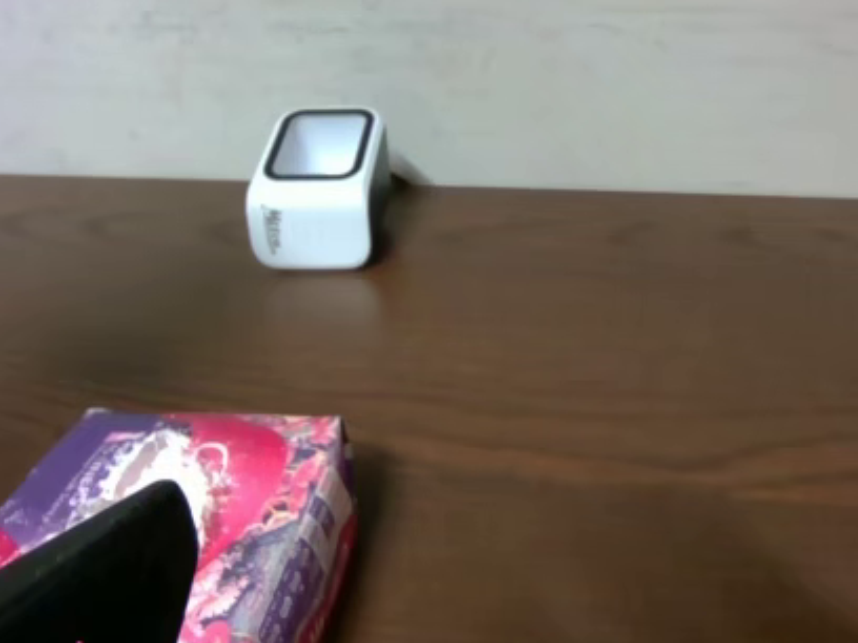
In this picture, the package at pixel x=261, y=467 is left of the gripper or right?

Looks like left.

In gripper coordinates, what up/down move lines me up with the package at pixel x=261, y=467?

Go 3.7 inches down.

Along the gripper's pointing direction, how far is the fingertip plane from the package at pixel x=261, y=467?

That'd be 5.0 inches.

